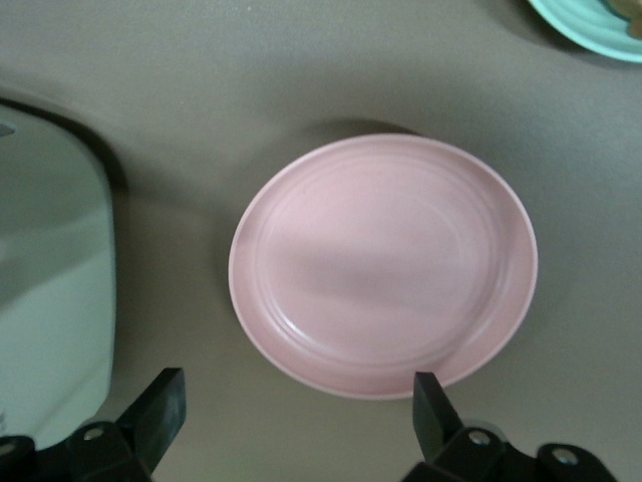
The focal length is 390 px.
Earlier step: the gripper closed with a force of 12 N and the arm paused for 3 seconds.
How far in front of the end effector tip, along its axis, is the pink plate @ (382, 263)? 11.2 centimetres
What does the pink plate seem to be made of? It seems to be made of smooth plastic.
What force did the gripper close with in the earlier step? 12 N
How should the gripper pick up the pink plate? Pinch it gently by the rim
In the hand cam, gripper up or down to aim squarely at the pink plate @ (382, 263)? up
Tell me which way, left or right, the TCP should go for the pink plate @ (382, 263). right
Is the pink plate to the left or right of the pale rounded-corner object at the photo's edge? Right
